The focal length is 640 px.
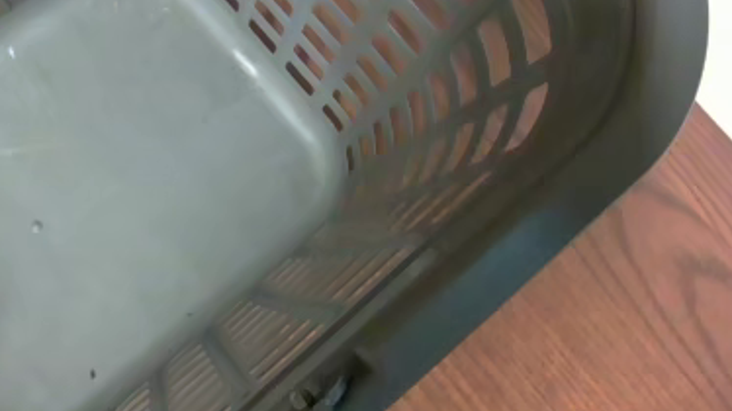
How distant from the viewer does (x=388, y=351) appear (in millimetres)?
157

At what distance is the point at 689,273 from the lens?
1.660 feet

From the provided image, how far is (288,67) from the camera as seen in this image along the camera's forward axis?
42.8cm

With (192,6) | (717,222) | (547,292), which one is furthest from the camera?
(717,222)

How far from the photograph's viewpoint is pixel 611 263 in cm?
49.1

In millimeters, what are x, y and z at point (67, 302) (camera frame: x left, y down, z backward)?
(187, 61, -373)

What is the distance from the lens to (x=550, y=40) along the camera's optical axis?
269 millimetres

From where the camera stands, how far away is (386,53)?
35.7 cm

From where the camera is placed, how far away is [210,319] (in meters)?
0.394

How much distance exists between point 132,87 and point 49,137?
63mm

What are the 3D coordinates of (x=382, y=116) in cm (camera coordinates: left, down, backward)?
(-0.8, -5.3, -38.8)

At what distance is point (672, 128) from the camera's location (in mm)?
192

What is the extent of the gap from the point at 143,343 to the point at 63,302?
0.057 m

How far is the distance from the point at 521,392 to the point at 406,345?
1.070 ft

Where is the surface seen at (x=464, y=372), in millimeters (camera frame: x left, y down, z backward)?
(-66, 115, -448)

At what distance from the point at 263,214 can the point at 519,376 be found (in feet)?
0.691

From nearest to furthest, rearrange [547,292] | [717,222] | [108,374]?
[108,374], [547,292], [717,222]

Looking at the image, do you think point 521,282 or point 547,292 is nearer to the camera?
point 521,282

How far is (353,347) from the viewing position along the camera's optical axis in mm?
158

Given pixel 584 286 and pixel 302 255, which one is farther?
pixel 584 286

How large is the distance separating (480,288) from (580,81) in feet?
0.307

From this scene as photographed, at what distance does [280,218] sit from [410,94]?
122 millimetres
